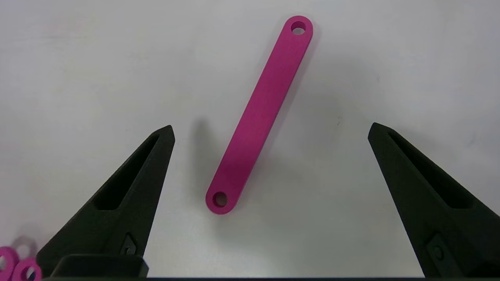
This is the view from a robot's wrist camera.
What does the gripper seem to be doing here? It seems to be getting ready to pick up a flat bar.
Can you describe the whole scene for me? Two black gripper fingers are spread apart over a pale, smooth surface. A flat magenta bar with rounded ends and a hole at each end lies diagonally between them. Parts of more magenta pieces with holes show at the lower left corner.
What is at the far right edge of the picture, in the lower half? A black gripper finger
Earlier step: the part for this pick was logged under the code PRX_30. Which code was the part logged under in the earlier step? PRX_30
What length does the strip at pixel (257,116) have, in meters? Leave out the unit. 0.130
